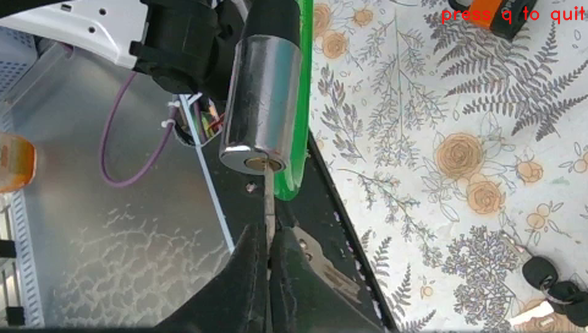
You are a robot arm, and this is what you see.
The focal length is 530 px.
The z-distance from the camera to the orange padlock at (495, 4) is 437 millimeters.
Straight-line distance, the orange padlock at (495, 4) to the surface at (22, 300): 719 millimeters.
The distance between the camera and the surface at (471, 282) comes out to 428 millimeters.
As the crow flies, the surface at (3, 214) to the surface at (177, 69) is 521 millimeters.
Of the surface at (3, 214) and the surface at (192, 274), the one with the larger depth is the surface at (3, 214).
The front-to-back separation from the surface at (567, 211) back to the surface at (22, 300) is 348 millimeters.
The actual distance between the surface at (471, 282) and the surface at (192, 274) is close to 298 millimeters.
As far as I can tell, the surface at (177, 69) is 480 millimeters from the camera.
